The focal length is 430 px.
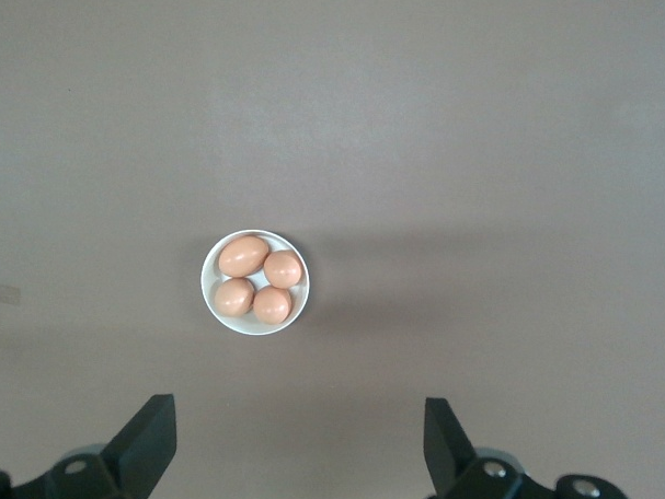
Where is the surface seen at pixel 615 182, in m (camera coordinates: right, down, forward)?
(0.325, -0.077, 0.483)

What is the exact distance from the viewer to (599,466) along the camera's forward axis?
542 millimetres

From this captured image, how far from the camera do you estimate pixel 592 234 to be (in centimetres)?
49.4

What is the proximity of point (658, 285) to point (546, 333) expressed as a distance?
0.470 ft

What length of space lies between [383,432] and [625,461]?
314 mm

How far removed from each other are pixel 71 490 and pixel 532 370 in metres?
0.53

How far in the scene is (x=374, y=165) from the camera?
48.5cm

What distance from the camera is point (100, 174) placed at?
0.49 meters

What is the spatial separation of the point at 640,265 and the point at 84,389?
2.306 feet

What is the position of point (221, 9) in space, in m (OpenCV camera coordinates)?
(-0.121, -0.262, 0.461)

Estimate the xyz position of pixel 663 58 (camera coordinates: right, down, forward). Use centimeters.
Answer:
(36.0, -20.8, 46.0)

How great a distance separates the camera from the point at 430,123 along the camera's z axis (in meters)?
0.48

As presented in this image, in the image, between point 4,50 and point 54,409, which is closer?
point 4,50

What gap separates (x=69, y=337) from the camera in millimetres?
527

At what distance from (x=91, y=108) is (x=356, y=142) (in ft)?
1.00

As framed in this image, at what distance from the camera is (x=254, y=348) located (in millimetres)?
524

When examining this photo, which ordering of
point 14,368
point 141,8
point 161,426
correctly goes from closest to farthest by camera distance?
point 161,426
point 141,8
point 14,368

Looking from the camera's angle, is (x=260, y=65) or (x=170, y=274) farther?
(x=170, y=274)

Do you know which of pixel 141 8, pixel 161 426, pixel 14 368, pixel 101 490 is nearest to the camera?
pixel 101 490

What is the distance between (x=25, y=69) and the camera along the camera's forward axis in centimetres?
47.5

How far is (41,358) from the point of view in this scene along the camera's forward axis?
20.94 inches

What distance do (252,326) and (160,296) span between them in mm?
129

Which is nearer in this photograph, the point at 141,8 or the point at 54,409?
the point at 141,8
